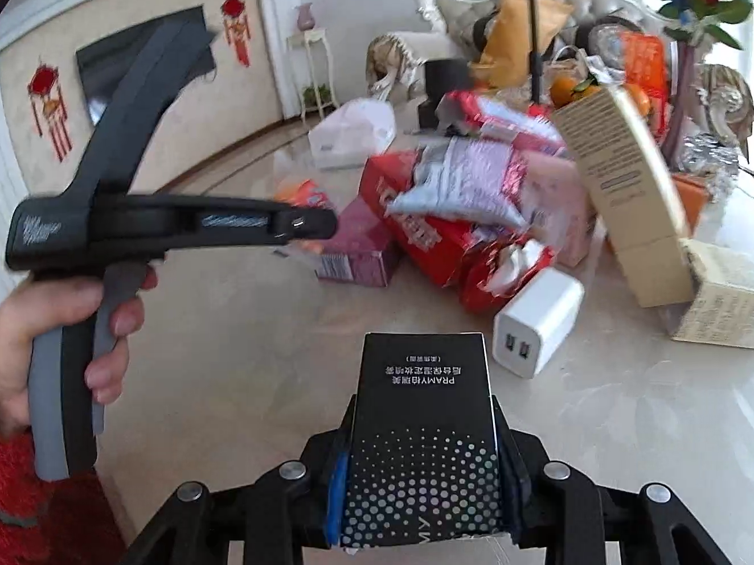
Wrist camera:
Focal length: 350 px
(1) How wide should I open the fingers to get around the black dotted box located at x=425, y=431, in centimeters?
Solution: 3.7
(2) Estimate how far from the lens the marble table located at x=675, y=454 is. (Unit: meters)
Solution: 0.127
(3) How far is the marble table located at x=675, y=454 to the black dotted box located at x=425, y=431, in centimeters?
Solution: 13.1
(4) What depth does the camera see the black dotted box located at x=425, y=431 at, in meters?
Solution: 0.088
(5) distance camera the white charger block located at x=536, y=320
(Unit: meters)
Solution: 0.150
